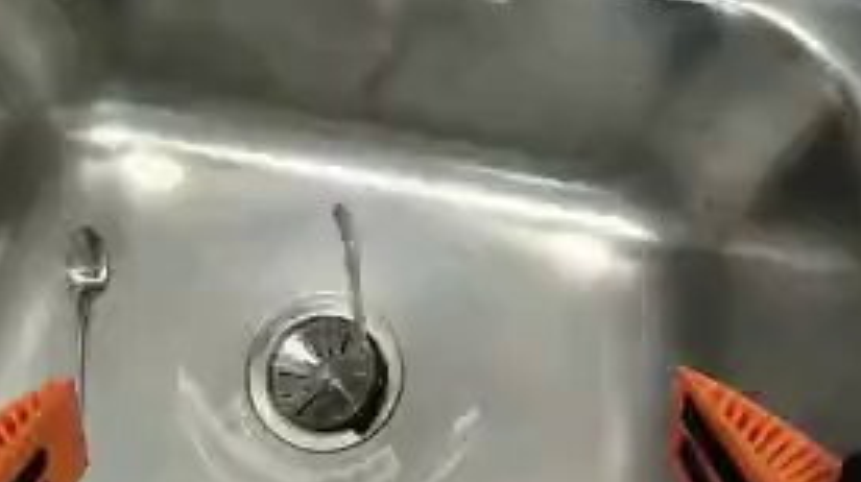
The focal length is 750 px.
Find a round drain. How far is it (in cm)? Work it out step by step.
Pixel: (324, 386)
Edge pixels: (255, 341), (387, 412)
Size in the image = sqrt((387 - 255)**2 + (412 - 341)**2) = 150 px
True size ~ 11.1 cm
Distance = focal length * true size / size in the image = 750 * 11.1 / 150 = 55.5 cm
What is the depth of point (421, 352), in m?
0.56
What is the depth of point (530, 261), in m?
0.58
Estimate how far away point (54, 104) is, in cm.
56.5
